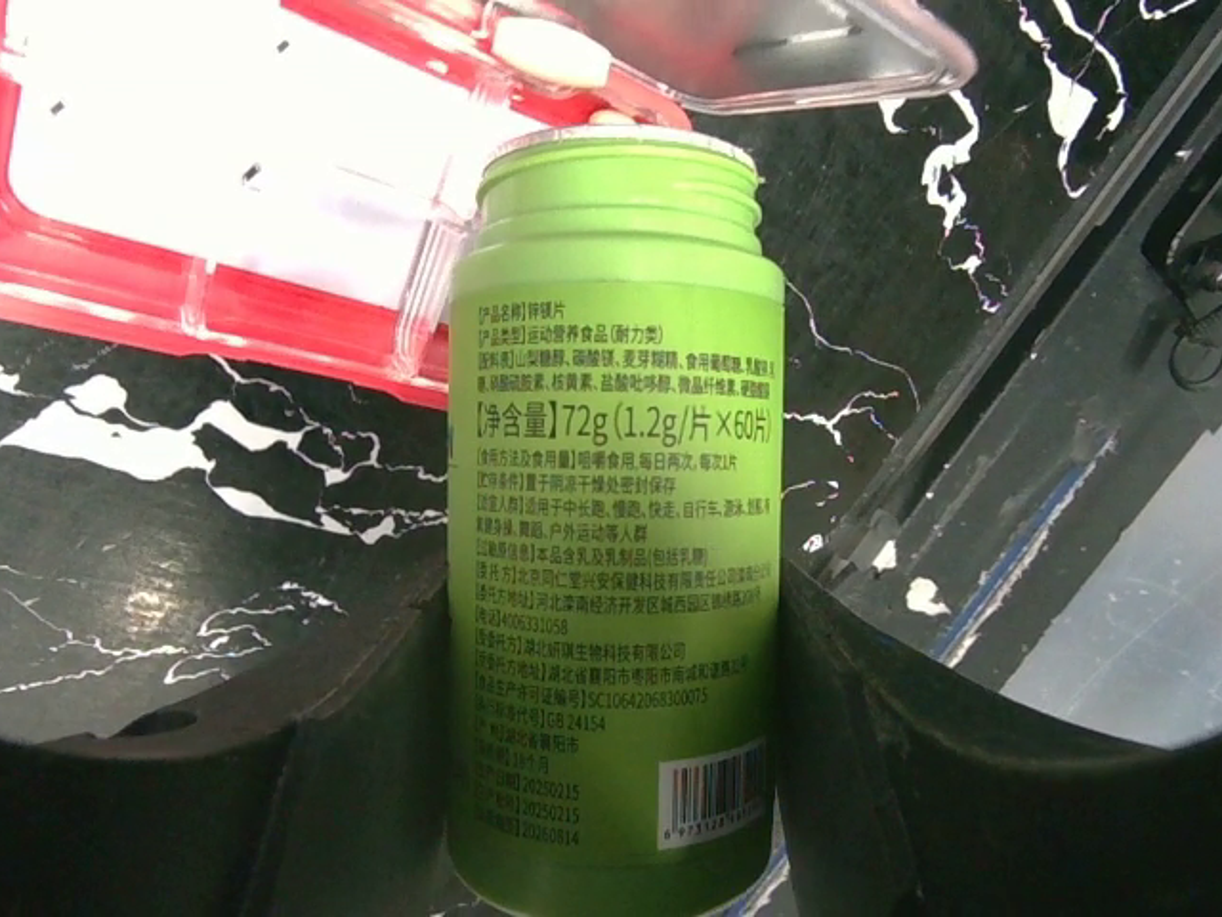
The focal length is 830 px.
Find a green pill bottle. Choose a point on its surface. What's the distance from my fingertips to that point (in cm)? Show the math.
Where the fingertips would meet: pixel (611, 564), depth ≈ 14.9 cm
Green pill bottle: pixel (619, 287), depth ≈ 9.9 cm
Ahead = object depth - fingertip depth = 9.9 - 14.9 = -5.0 cm
Right of the fingertips ≈ 0.2 cm
Down from the fingertips ≈ -3.9 cm
Straight-line distance = sqrt(ahead^2 + right^2 + down^2) = sqrt((-5.0)^2 + 0.2^2 + (-3.9)^2) = 6.3 cm
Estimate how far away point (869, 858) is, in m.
0.079
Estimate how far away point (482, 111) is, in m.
0.143
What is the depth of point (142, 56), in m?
0.121
